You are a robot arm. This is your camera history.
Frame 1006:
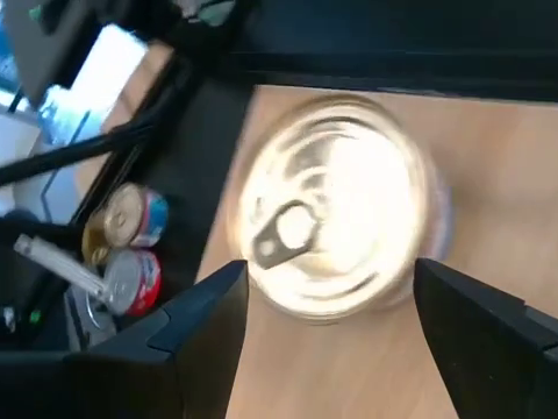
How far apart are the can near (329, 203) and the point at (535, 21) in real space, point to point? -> 26.2cm
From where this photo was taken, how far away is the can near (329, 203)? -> 14.1cm
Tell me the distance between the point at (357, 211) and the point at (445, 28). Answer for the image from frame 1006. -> 27.1cm
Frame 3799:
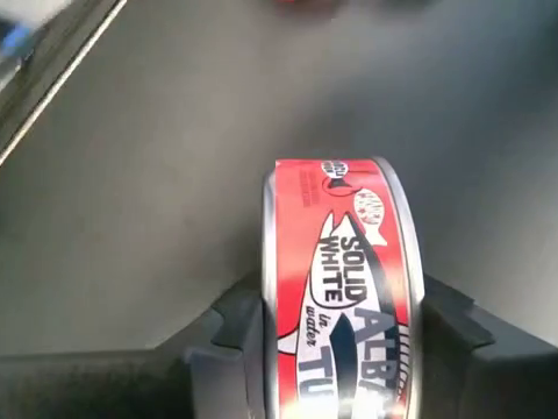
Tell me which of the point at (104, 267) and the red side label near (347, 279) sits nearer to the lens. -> the red side label near (347, 279)
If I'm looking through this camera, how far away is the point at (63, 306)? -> 22.8cm
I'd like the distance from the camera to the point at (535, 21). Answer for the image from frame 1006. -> 27.5cm
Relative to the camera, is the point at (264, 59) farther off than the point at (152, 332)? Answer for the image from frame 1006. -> yes
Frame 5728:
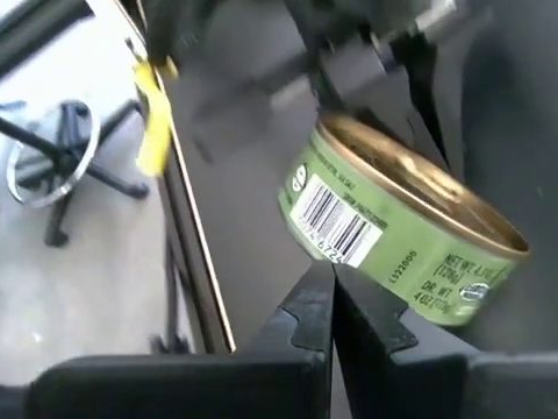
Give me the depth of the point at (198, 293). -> 23.3cm
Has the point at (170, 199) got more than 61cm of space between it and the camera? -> no
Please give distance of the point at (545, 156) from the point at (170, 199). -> 22.6cm
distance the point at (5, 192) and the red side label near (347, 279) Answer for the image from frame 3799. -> 23.5cm
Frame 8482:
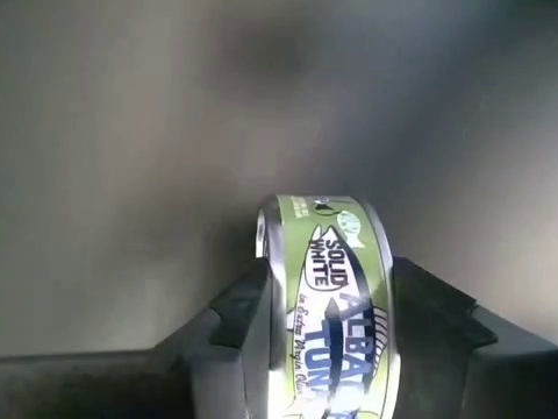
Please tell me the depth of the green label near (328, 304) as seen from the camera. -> 8.8cm
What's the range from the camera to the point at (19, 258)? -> 18.3cm
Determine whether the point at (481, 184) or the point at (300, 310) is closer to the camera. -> the point at (300, 310)
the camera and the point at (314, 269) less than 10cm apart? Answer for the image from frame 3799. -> yes
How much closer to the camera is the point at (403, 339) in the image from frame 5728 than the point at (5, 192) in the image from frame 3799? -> 17.1cm
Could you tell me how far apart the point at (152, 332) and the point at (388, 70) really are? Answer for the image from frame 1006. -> 34.4cm
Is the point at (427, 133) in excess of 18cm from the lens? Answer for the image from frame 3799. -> yes
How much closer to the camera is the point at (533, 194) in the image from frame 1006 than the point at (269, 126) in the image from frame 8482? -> 6.9cm
